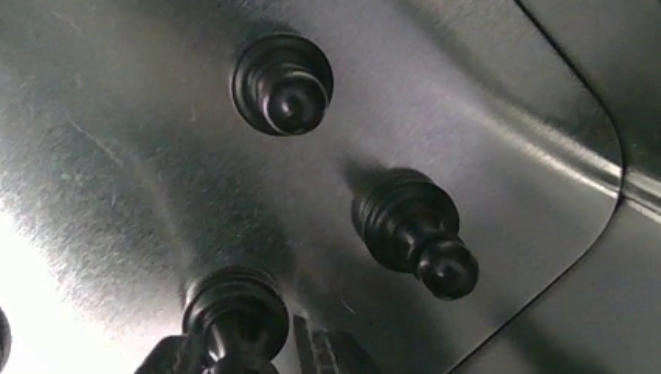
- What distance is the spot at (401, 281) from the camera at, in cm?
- Roughly 12.1cm from the viewpoint.
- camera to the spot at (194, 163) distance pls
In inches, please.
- 4.2in or so.
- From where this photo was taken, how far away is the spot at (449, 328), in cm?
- Somewhere near 12.5cm.
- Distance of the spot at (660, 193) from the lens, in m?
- The depth is 0.114m.
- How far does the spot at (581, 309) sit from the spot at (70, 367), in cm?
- It's about 8.7cm.
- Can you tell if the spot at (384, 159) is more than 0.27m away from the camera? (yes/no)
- No.
